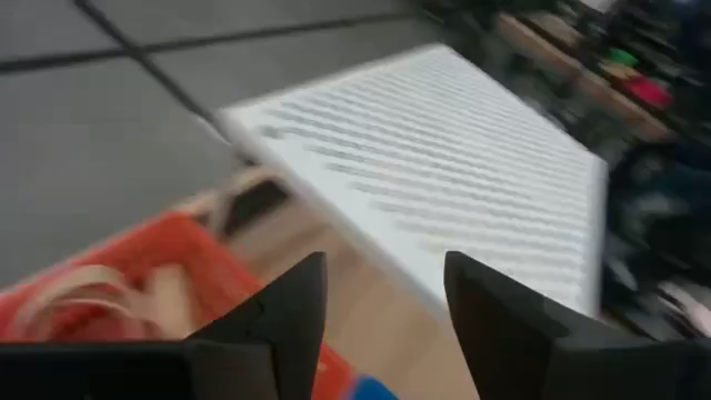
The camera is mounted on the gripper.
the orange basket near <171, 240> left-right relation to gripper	Left.
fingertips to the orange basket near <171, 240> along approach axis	11 centimetres.
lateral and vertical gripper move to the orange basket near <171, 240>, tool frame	13 centimetres left; 4 centimetres down.
